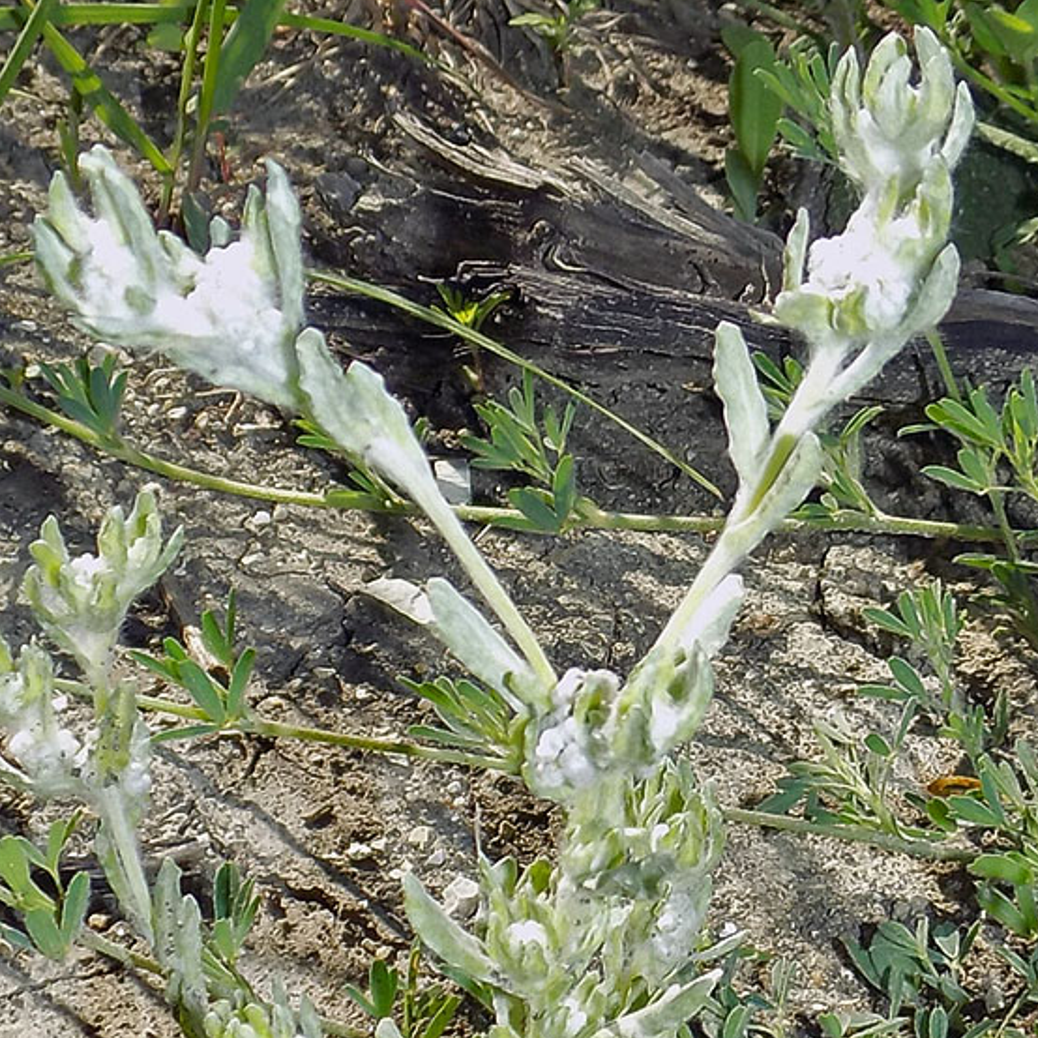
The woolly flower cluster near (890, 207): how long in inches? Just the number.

1

